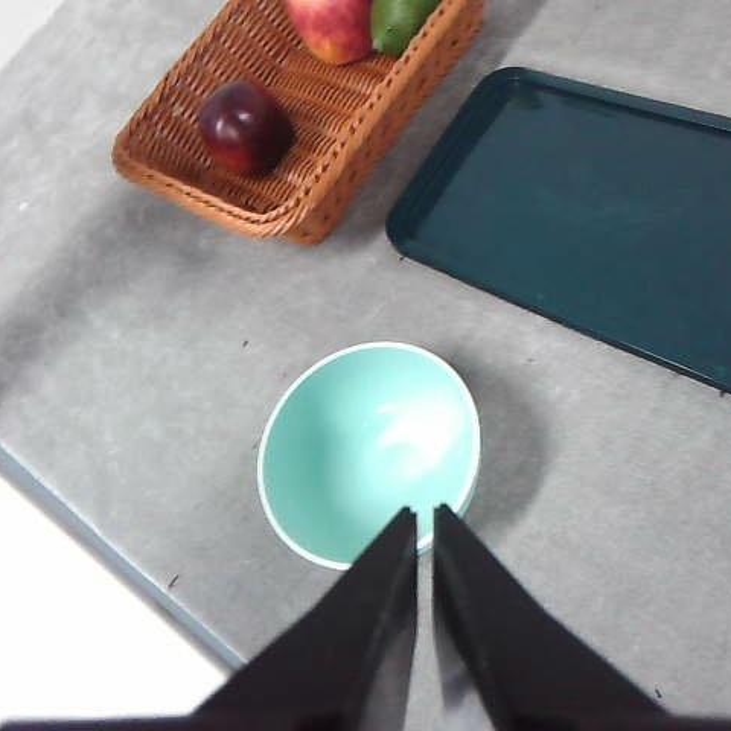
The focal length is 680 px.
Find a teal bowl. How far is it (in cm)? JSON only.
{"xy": [369, 450], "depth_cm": 40.4}
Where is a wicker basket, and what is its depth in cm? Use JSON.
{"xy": [309, 200], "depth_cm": 42.7}
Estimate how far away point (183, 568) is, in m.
0.411
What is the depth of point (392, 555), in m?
0.101
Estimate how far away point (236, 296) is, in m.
0.491
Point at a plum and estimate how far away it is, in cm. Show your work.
Position in the image: (245, 125)
Opposite edges: (215, 158), (275, 97)
Size in pixels = √((275 − 215)² + (158 − 97)²) = 86 px
Actual size ≈ 6.2 cm
Depth = focal length × actual size / size in pixels = 680 × 6.2 / 86 = 49.0 cm
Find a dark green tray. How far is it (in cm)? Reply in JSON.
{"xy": [638, 221], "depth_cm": 41.3}
